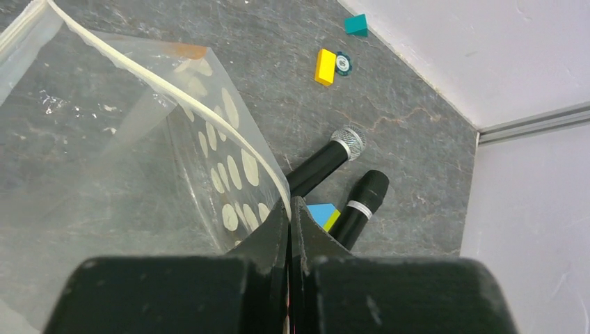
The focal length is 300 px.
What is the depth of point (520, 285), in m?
0.48
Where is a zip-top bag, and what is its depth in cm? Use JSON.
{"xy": [104, 160], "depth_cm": 30.2}
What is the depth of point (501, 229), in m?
0.55
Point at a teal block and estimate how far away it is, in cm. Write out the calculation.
Pixel: (356, 24)
Opposite edges: (344, 25), (367, 25)
Span in the image = 367 - 344 = 23 px
Real span ~ 3.7 cm
Depth = focal length * real span / span in the image = 300 * 3.7 / 23 = 48.3 cm
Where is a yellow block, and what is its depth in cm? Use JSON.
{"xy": [324, 67], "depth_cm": 44.7}
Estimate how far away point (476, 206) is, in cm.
60.1
